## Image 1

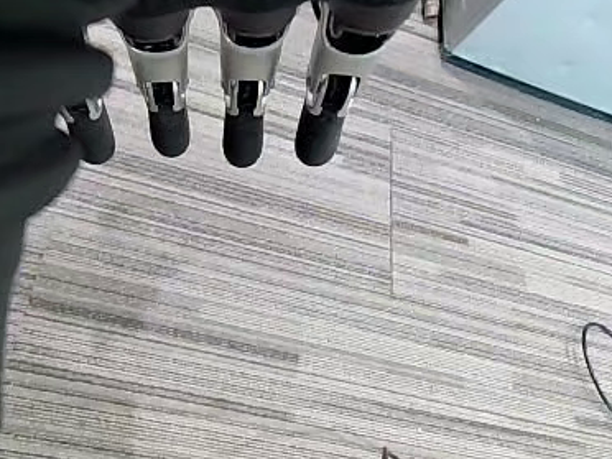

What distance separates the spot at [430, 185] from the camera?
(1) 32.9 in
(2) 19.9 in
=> (1)
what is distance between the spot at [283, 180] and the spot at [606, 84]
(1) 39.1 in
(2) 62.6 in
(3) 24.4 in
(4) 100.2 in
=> (3)
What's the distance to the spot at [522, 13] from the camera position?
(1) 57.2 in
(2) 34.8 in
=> (2)
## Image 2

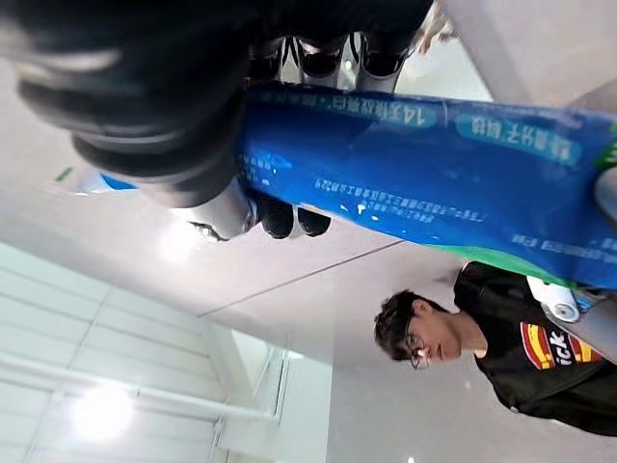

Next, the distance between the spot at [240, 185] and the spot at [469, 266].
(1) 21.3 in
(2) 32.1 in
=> (2)
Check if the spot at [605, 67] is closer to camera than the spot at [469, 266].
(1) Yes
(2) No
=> (1)
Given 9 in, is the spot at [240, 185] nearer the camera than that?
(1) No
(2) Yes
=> (2)
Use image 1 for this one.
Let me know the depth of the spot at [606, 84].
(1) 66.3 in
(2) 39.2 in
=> (2)
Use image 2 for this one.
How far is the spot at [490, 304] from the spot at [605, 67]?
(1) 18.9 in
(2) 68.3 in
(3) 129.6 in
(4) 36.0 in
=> (1)
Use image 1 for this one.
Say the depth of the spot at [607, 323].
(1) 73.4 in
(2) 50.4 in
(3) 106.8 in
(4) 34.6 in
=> (4)
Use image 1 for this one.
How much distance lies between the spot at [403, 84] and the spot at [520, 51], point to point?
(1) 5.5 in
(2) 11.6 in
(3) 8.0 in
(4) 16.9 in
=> (3)
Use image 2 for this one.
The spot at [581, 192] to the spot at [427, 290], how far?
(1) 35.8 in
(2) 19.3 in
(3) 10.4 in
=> (1)
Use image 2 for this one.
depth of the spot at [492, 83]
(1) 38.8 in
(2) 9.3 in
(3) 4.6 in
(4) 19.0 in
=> (4)
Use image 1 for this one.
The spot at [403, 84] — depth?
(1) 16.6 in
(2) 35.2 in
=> (2)
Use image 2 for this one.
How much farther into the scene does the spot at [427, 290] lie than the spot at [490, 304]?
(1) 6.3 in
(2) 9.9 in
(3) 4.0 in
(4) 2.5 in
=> (2)
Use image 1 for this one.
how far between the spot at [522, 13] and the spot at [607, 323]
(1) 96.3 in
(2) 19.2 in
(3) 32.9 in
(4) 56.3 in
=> (2)
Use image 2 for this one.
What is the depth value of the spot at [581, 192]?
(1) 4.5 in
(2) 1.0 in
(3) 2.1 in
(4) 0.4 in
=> (1)
